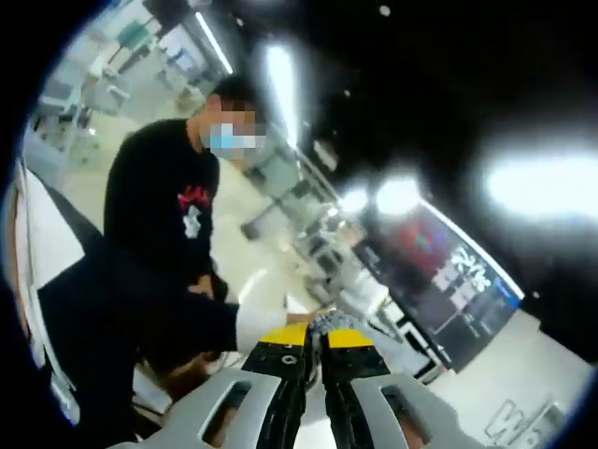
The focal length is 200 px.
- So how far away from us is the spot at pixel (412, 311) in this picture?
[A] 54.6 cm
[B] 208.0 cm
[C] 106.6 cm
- [A]
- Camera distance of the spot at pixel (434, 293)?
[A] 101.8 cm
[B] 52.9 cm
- [B]
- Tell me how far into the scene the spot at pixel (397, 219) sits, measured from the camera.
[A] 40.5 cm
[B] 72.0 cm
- [B]
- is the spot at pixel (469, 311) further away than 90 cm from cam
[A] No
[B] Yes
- [A]
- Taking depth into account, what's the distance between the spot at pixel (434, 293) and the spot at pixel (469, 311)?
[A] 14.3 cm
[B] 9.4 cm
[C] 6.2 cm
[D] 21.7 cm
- [A]
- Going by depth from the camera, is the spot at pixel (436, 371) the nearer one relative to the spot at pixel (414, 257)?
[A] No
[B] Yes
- [A]
